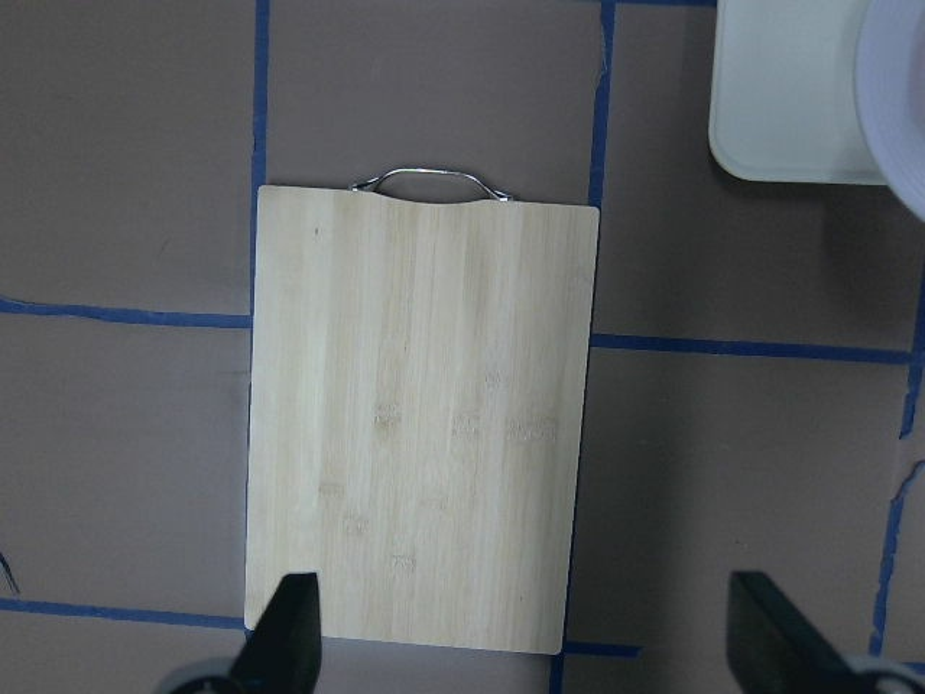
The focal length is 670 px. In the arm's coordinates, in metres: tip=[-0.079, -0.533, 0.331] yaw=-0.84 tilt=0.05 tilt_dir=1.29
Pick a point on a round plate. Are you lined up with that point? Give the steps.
Round plate: pixel (891, 44)
Going straight down, the gripper lands at: (499, 396)
Gap right in the image ≈ 0.221 m
Gap up in the image ≈ 0.209 m
Image right, in the arm's axes = (cos(yaw), sin(yaw)) = (cos(-0.84), sin(-0.84)) = (0.667, -0.745)
Image up, in the arm's axes = (-sin(yaw), cos(yaw)) = (0.745, 0.667)
Move = gap right × image right + gap up × image up = 0.221 × (0.667, -0.745) + 0.209 × (0.745, 0.667) = (0.303, -0.025) m
New position = tip + move = (-0.079, -0.533) + (0.303, -0.025) = (0.224, -0.558) m
Distance to move = √(0.303² + (-0.025)²) = 0.304 m
Lined up (within 0.02 m)? 0.304 ≥ 0.02, so no
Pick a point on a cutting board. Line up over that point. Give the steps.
Cutting board: pixel (422, 328)
Going straight down, the gripper lands at: (499, 396)
Gap right in the image ≈ -0.054 m
Gap up in the image ≈ 0.050 m
Image right, in the arm's axes = (cos(yaw), sin(yaw)) = (cos(-0.84), sin(-0.84)) = (0.667, -0.745)
Image up, in the arm's axes = (-sin(yaw), cos(yaw)) = (0.745, 0.667)
Move = gap right × image right + gap up × image up = -0.054 × (0.667, -0.745) + 0.050 × (0.745, 0.667) = (0.001, 0.074) m
New position = tip + move = (-0.079, -0.533) + (0.001, 0.074) = (-0.078, -0.459) m
Distance to move = √(0.001² + 0.074²) = 0.074 m
Lined up before the move (within 0.02 m)? 0.074 ≥ 0.02, so no
